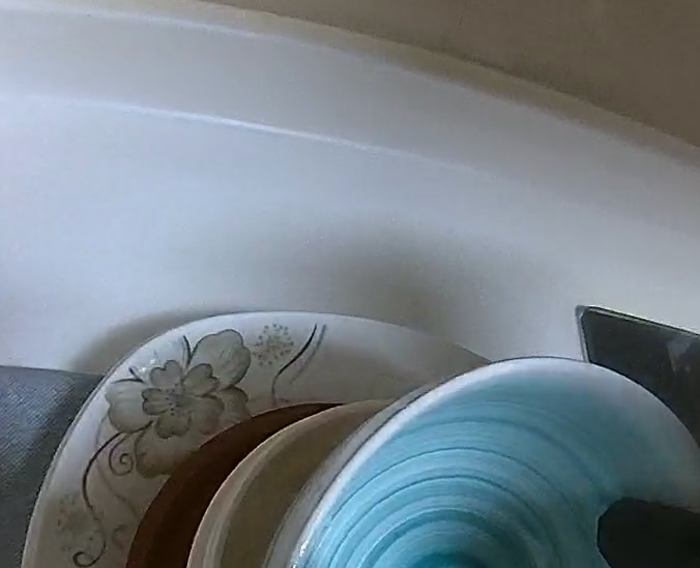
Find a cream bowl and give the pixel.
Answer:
(250, 509)

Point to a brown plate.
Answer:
(167,550)

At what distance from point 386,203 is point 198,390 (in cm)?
15.6

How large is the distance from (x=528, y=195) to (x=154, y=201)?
0.194m

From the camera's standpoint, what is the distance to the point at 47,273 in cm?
28.5

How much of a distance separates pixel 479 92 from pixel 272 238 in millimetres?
123

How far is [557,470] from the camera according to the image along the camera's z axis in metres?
0.165

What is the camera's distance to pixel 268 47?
0.332m

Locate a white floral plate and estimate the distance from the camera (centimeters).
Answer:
[146, 426], 23.0 centimeters

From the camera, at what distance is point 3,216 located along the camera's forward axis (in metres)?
0.294

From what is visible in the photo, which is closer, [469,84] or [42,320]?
[42,320]

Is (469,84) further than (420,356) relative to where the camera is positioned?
Yes

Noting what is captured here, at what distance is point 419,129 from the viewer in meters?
0.374

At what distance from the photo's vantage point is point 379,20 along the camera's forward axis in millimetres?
336

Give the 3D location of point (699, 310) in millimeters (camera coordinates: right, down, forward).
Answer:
(198, 7, 405)

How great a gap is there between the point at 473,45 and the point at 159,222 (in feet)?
0.546

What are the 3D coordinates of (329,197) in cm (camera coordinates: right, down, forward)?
(-0.9, -4.0, 35.5)

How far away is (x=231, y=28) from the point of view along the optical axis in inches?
12.75

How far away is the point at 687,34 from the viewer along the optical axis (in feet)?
1.107

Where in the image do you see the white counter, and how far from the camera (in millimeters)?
(84, 209), 308 millimeters

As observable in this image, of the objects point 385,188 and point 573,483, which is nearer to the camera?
point 573,483
